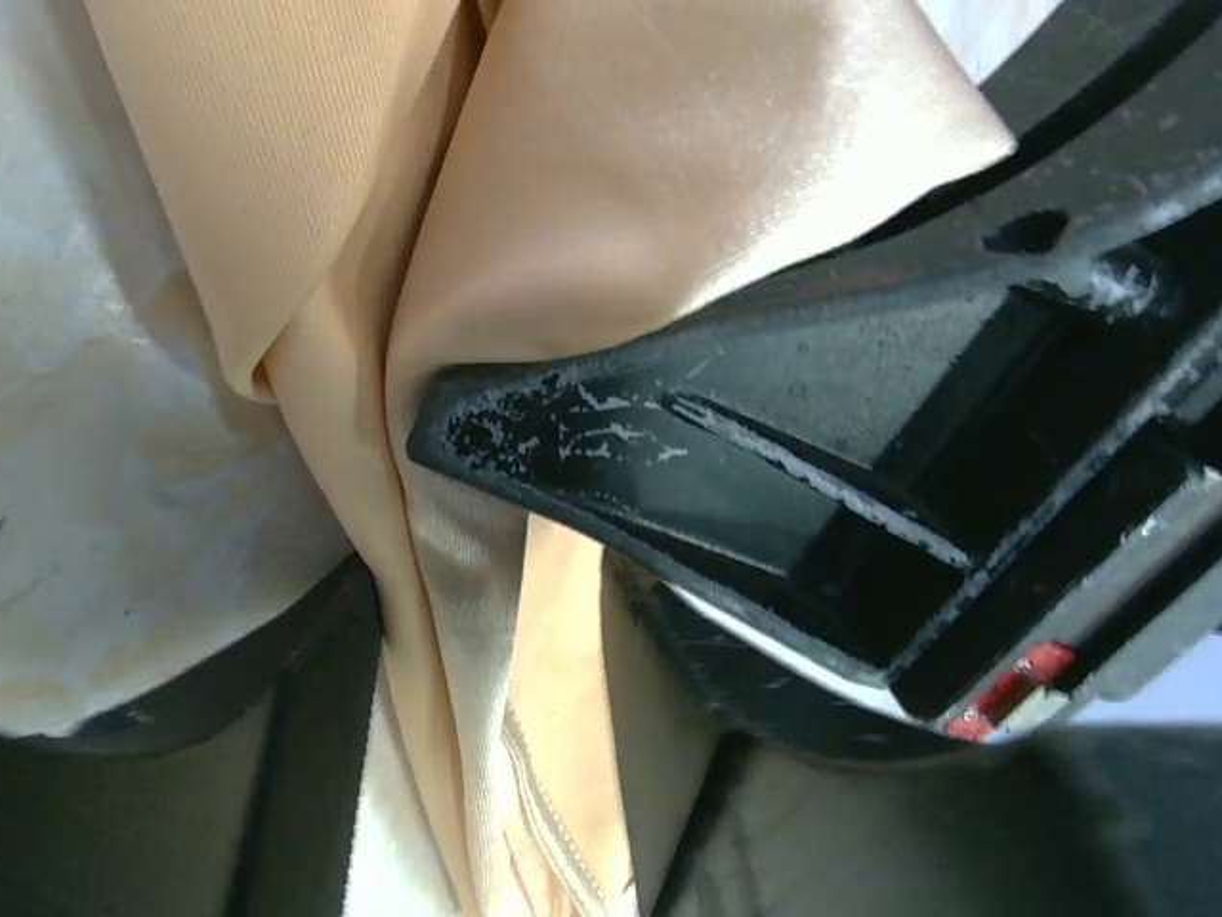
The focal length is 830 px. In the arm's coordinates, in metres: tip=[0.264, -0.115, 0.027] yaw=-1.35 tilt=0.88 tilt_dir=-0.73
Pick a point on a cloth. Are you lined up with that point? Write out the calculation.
Cloth: at (472, 182)
Where the gripper would land if lowered vertically: (489, 565)
Gap right in the picture ≈ -0.014 m
Gap up in the picture ≈ 0.068 m
Picture right, in the arm's axes = (cos(yaw), sin(yaw)) = (cos(-1.35), sin(-1.35)) = (0.219, -0.976)
Picture up, in the arm's axes = (-sin(yaw), cos(yaw)) = (0.976, 0.219)
Move = gap right · picture right + gap up · picture up = -0.014 · (0.219, -0.976) + 0.068 · (0.976, 0.219) = (0.063, 0.029) m
Goal = tip + move = (0.264, -0.115) + (0.063, 0.029) = (0.327, -0.086) m
Length of the move = √(0.063² + 0.029²) = 0.069 m
Lined up (within 0.02 m)? 0.069 ≥ 0.02, so no
